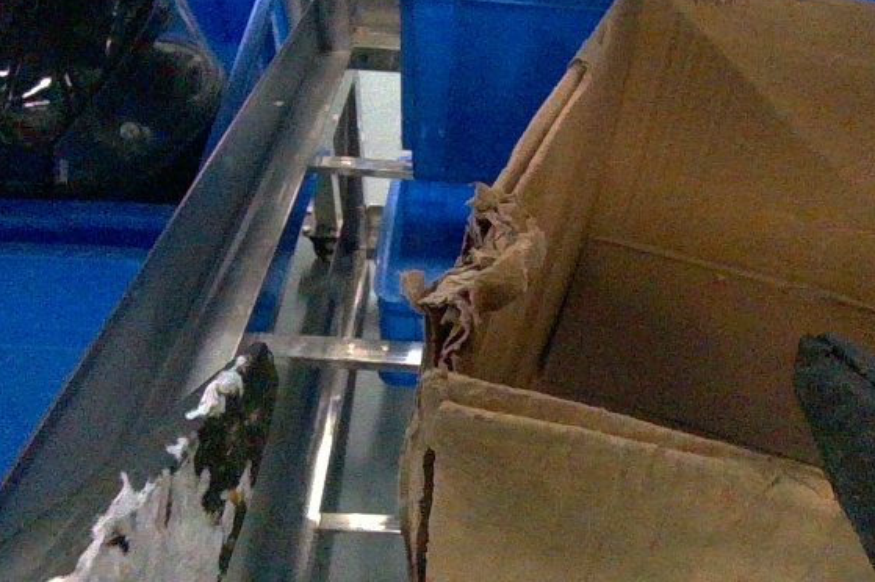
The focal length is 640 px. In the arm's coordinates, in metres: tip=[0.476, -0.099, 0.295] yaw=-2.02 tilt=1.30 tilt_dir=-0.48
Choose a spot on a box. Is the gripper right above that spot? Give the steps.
Box: at (741, 179)
Going straight down, the gripper lands at: (520, 454)
Gap right in the image ≈ 0.173 m
Gap up in the image ≈ 0.249 m
Image right, in the arm's axes = (cos(yaw), sin(yaw)) = (cos(-2.02), sin(-2.02)) = (-0.434, -0.901)
Image up, in the arm's axes = (-sin(yaw), cos(yaw)) = (0.901, -0.434)
Move = gap right × image right + gap up × image up = 0.173 × (-0.434, -0.901) + 0.249 × (0.901, -0.434) = (0.149, -0.264) m
Goal = tip + move = (0.476, -0.099) + (0.149, -0.264) = (0.625, -0.363) m
Distance to move = √(0.149² + (-0.264)²) = 0.303 m
Lined up (within 0.02 m)? 0.303 ≥ 0.02, so no
